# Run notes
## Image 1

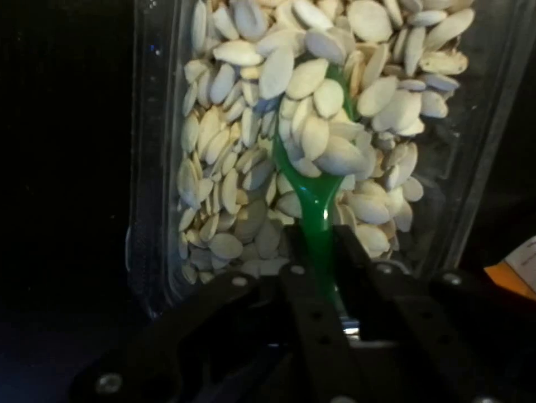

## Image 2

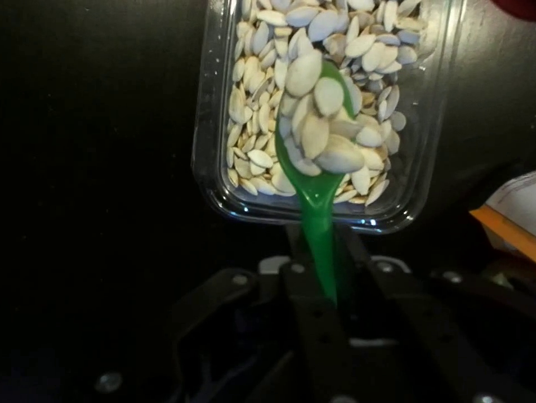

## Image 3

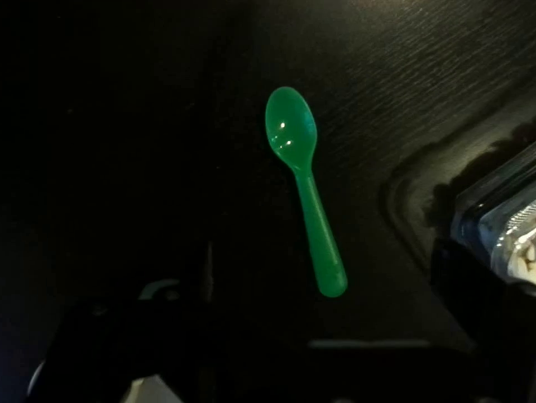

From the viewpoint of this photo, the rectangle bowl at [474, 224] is 286 mm away.
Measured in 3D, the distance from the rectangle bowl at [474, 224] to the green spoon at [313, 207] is 108 mm.
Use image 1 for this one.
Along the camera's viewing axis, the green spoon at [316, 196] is 165 mm out.
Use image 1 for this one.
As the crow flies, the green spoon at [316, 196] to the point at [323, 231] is 15 mm.
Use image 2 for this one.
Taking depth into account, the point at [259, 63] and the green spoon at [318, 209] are 125 mm apart.
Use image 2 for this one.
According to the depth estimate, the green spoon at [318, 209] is 162 mm from the camera.
